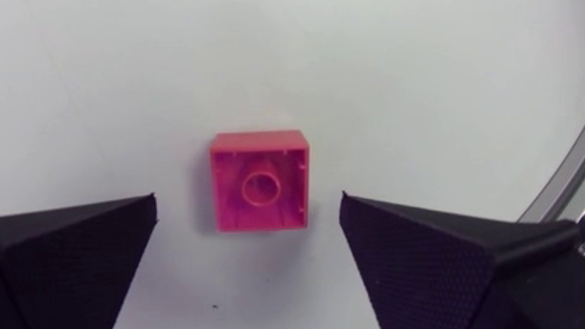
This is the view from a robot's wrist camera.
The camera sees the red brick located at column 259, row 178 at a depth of eleven centimetres.
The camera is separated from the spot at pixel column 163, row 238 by thirteen centimetres.
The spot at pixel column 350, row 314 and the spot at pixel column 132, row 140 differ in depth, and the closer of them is the spot at pixel column 132, row 140.
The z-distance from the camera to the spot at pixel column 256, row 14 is eleven centimetres.
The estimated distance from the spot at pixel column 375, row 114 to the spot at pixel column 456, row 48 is five centimetres.
